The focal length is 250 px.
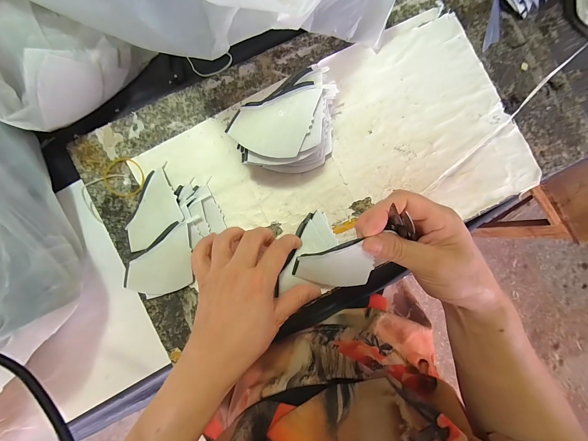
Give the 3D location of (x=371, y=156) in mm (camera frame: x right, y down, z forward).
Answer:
(95, -79, 310)

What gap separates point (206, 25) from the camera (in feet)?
0.804

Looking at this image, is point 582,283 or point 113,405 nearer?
point 113,405

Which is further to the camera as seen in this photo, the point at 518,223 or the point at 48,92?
the point at 518,223

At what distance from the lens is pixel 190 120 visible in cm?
30.4

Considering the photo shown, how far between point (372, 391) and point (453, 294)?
123mm

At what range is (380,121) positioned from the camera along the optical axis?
31.2 centimetres

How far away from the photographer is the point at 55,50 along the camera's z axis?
9.50 inches

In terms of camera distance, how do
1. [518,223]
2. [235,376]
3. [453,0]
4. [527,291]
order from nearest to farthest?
[235,376] < [453,0] < [518,223] < [527,291]

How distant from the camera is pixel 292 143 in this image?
245 millimetres

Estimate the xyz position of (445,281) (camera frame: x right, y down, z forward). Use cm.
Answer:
(12.3, 4.9, 20.6)

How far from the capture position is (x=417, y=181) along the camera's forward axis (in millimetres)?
310

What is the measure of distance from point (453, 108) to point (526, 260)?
1160 mm

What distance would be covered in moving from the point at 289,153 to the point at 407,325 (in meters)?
0.326

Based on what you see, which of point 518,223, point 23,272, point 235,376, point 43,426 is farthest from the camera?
point 518,223

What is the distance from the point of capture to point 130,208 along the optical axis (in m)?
0.295

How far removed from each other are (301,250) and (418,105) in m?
0.231

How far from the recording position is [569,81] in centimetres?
32.5

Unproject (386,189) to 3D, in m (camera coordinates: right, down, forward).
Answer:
(0.112, -0.038, 0.308)

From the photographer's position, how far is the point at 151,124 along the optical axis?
0.301 m

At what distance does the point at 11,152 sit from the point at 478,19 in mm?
570

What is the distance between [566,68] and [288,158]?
38.8 centimetres

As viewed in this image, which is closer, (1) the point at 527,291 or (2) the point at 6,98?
(2) the point at 6,98
